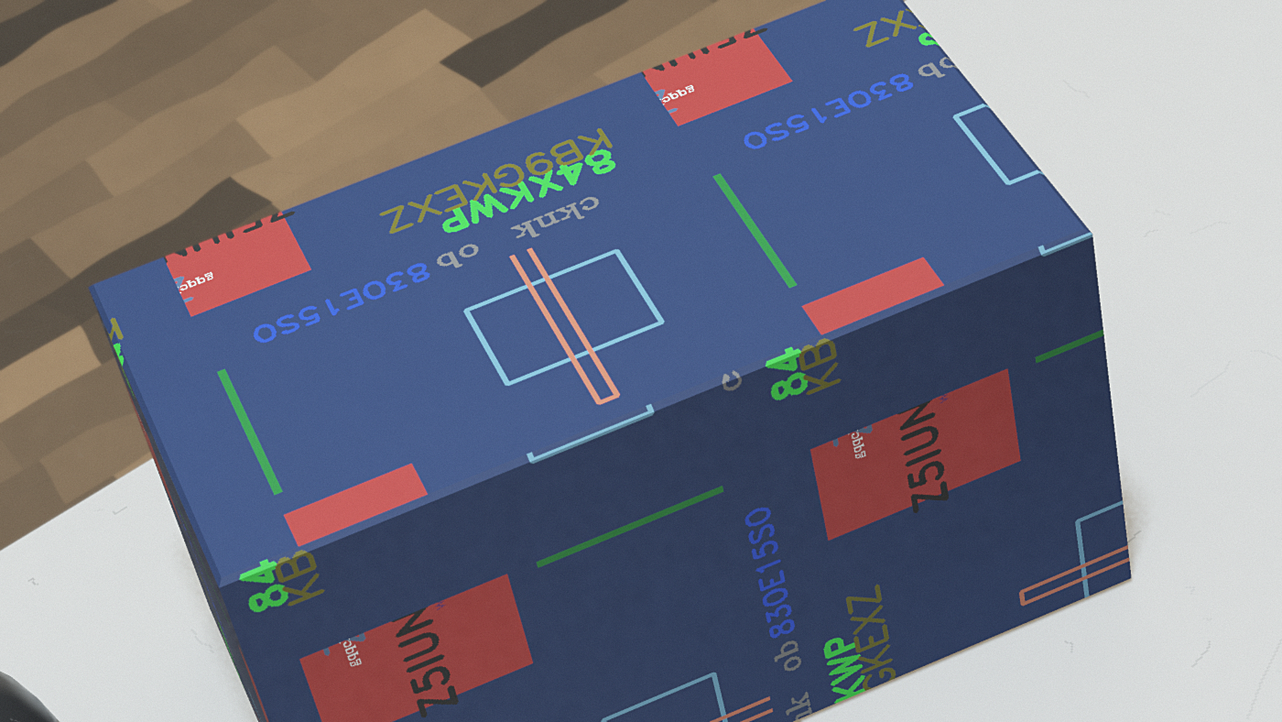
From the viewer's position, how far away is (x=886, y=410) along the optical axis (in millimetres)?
484

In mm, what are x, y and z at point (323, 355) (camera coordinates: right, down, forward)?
(-44, -1, 486)

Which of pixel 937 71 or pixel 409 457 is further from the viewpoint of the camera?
pixel 937 71

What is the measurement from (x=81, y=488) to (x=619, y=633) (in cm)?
119.6

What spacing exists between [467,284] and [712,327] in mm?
38

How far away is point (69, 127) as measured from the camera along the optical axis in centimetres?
186.6

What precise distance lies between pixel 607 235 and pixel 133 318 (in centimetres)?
6.9

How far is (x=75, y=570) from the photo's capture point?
1.861 feet

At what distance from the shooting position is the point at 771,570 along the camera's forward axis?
1.624 feet

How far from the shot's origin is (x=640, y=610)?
19.29 inches

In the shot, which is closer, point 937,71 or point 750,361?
point 750,361

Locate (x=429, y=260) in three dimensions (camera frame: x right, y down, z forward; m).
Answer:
(-0.030, -0.014, 0.497)

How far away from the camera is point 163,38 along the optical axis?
1911 millimetres

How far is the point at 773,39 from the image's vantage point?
0.52 metres

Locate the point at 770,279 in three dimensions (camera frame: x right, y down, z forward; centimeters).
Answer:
(1.8, -1.1, 48.2)

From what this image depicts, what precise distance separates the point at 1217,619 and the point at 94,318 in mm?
1283

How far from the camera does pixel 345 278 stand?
49.8 cm

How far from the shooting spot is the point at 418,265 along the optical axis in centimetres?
49.7

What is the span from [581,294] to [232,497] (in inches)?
2.24

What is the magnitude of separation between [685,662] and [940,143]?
0.08m
